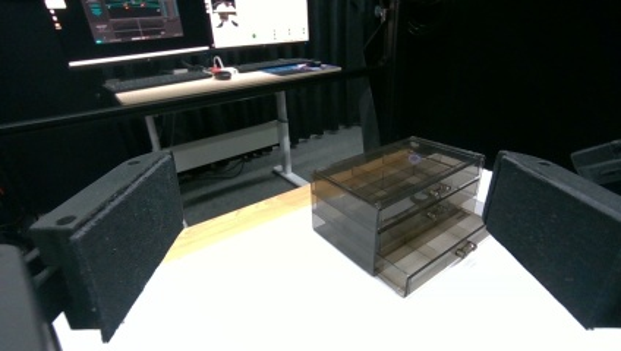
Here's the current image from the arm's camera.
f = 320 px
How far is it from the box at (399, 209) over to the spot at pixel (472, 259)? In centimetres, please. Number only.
13.5
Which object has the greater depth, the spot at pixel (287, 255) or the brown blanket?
No brown blanket visible.
